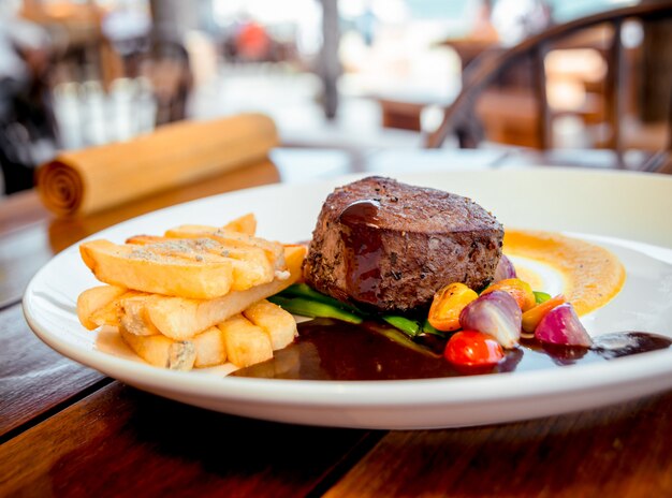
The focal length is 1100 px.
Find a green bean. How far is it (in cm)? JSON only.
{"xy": [313, 308], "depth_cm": 48.8}
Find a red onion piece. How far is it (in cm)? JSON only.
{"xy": [494, 318], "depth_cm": 43.2}
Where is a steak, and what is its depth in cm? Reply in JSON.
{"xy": [399, 245], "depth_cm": 47.1}
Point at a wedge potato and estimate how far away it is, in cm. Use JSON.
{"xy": [217, 308], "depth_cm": 43.3}
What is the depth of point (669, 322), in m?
0.464
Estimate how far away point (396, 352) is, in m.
0.438
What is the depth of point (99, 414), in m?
0.426
